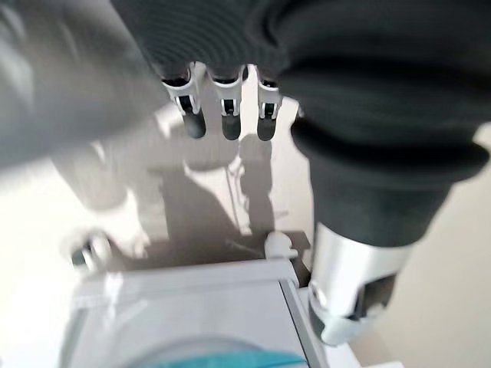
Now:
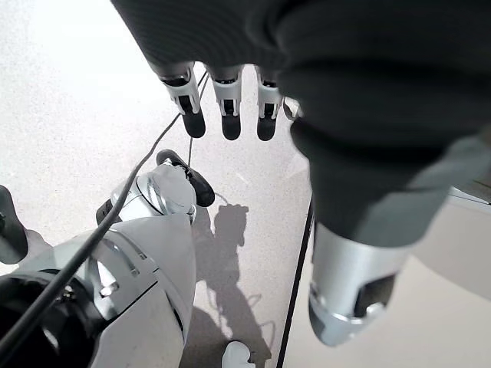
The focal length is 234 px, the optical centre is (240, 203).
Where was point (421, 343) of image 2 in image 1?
out of view
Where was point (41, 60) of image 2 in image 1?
out of view
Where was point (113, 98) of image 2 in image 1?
out of view
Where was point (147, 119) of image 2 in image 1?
out of view
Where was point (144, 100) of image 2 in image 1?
out of view
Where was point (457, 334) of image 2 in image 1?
out of view
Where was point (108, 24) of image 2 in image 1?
out of view
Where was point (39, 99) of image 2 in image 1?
out of view
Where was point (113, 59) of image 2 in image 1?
out of view
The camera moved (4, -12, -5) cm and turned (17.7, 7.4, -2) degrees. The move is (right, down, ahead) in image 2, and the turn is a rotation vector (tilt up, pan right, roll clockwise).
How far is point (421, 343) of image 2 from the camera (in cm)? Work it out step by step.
Same point in image 1: out of view, so can't triangulate
Depth ≈ 42.8 cm
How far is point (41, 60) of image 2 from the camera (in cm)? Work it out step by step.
Same point in image 1: out of view, so can't triangulate
Depth ≈ 56.8 cm
